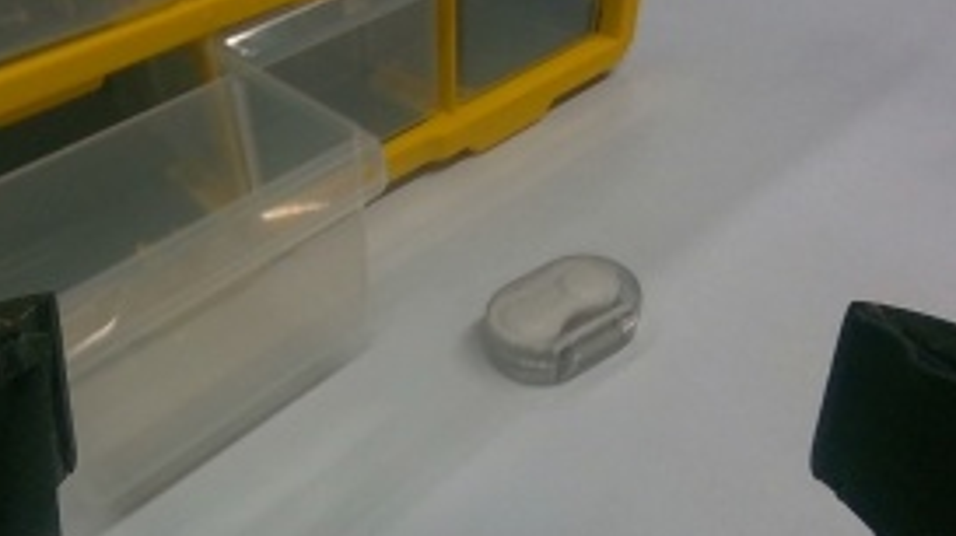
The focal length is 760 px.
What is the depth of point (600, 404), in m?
0.274
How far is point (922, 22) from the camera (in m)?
0.462
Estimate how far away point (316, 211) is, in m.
0.212
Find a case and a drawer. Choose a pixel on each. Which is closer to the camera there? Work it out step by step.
Case: at (565, 317), depth ≈ 28.0 cm
Drawer: at (155, 253), depth ≈ 18.8 cm
Compare the depths: 18.8 < 28.0
Closer to the camera: drawer
